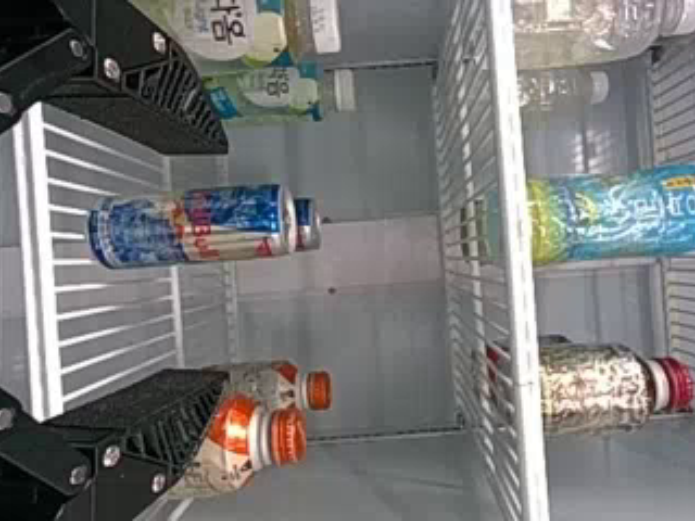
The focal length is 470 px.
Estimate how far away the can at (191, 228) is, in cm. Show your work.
Physical size ≈ 4.7 cm
Opposite edges: (189, 192), (194, 261)
Size in pixels = √((194 − 189)² + (261 − 192)²) = 69 px
Distance from the camera = focal length × physical size / size in pixels = 470 × 4.7 / 69 = 32.0 cm
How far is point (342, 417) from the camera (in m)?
0.608
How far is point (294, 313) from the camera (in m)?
0.611
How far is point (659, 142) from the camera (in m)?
0.592
